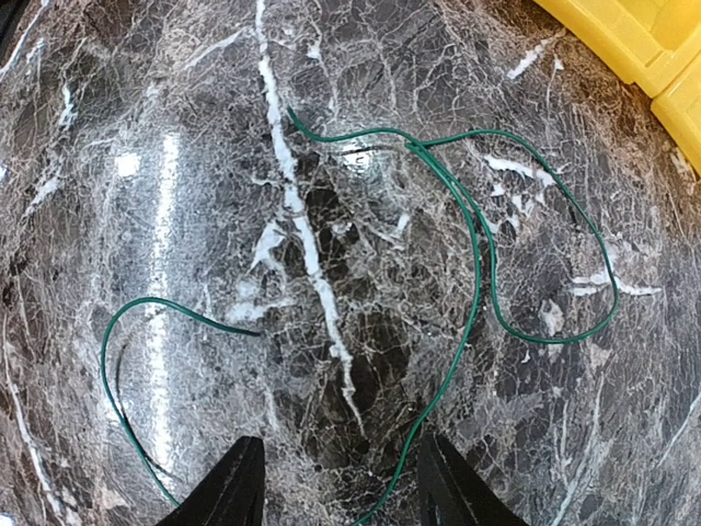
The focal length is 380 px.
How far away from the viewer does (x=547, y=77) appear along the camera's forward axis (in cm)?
16.9

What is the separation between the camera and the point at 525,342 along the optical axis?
0.492ft

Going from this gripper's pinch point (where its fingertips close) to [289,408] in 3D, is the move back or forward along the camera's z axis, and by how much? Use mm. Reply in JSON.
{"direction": "forward", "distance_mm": 48}

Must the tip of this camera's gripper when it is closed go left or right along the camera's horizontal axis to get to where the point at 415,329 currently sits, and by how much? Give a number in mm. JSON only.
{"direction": "right", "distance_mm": 30}

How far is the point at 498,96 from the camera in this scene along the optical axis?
0.540 ft

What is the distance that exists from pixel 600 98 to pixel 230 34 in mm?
211

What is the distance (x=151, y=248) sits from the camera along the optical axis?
14.7 centimetres

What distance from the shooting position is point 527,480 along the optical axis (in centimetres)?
14.2

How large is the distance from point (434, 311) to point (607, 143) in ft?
0.465

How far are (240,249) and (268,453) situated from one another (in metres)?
0.085

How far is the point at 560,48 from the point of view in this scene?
17.3cm

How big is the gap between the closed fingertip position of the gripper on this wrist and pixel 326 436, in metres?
0.051

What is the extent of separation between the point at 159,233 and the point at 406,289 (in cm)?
10.7

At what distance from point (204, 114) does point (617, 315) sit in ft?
0.733

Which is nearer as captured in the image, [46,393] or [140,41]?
[46,393]

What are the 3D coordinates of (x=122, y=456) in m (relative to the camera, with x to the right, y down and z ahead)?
(-0.098, 0.086, 0.134)

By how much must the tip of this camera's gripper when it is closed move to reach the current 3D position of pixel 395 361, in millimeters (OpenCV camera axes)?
(22, -13, 53)

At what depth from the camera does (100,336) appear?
14.1 centimetres

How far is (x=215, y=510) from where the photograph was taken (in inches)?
2.37

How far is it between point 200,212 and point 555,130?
0.177 m

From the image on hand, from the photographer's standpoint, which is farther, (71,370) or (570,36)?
(570,36)

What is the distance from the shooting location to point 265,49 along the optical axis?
16.1 cm

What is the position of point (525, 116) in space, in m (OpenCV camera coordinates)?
(0.093, -0.074, 0.164)

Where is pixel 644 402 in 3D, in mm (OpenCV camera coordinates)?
(166, 76, 149)

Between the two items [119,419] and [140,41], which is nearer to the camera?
[119,419]
